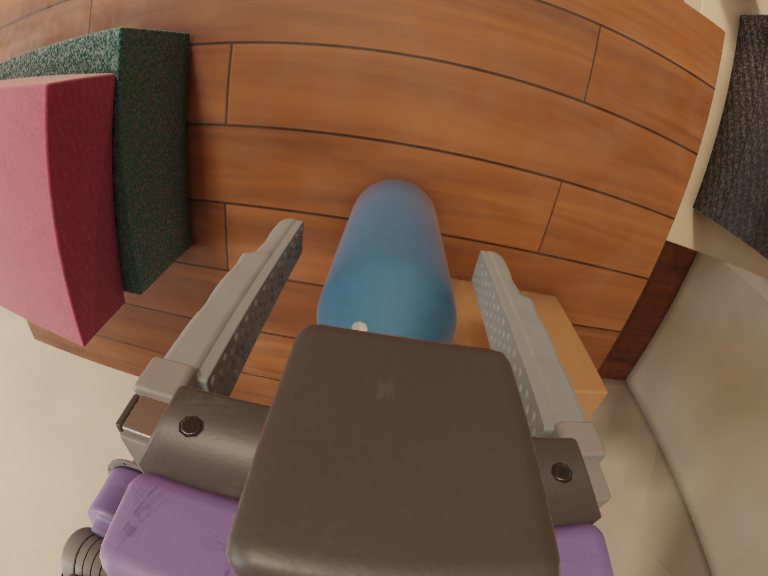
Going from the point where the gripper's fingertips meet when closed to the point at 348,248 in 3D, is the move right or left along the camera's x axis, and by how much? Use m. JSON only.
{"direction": "left", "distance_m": 0.021}

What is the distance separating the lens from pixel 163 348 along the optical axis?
15.82 inches

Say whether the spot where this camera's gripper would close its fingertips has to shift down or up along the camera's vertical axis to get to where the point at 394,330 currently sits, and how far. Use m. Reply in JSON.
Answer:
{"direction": "down", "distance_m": 0.034}

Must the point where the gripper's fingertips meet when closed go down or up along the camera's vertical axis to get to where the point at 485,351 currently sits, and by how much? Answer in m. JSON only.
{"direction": "down", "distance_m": 0.026}

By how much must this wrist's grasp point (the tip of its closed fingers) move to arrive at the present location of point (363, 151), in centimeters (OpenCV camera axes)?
(-1.9, -9.0, 10.8)

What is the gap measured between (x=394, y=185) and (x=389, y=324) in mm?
152

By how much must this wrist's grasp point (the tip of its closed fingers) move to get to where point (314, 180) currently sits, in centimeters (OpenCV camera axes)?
(-6.0, -7.1, 12.2)

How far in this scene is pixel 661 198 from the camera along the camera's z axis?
273mm

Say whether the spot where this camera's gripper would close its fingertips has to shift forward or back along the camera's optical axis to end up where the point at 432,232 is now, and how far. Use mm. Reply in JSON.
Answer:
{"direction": "forward", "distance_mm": 48}

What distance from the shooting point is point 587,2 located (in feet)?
0.640

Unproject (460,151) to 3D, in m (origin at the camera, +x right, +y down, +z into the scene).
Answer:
(0.060, -0.107, 0.271)

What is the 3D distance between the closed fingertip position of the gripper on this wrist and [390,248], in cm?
0.5

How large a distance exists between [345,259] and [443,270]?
0.160ft

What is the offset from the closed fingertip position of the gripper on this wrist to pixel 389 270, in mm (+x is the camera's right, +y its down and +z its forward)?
(-1, 9, -10)

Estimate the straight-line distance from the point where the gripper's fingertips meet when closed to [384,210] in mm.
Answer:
59

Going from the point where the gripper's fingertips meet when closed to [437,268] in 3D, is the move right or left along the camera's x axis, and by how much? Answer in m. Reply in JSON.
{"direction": "right", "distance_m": 0.023}

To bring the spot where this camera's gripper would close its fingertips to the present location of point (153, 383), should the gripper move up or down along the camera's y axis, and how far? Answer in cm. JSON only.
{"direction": "down", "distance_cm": 3.8}

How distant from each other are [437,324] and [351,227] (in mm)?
92

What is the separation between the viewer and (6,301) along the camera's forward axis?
0.617ft

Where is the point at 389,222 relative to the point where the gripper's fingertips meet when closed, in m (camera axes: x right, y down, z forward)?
(0.000, -0.019, 0.033)
